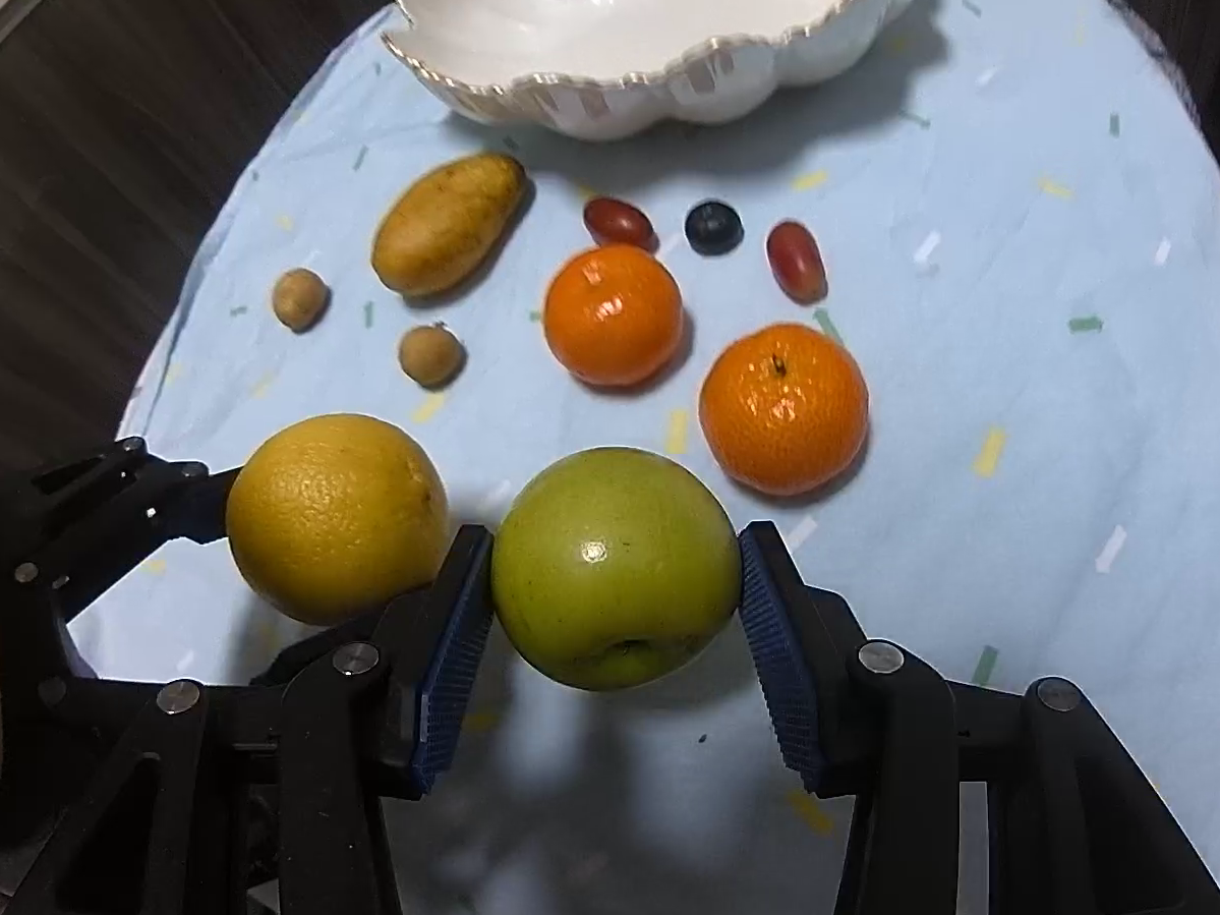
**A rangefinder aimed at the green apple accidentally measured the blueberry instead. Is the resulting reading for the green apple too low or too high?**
Too high

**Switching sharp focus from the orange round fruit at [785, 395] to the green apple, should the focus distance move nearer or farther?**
Nearer

